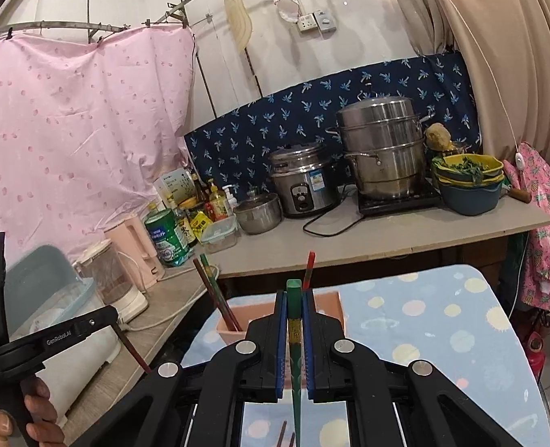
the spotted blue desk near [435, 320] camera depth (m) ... 0.36
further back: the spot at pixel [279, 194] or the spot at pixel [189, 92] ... spot at pixel [189, 92]
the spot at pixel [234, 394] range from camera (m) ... 0.05
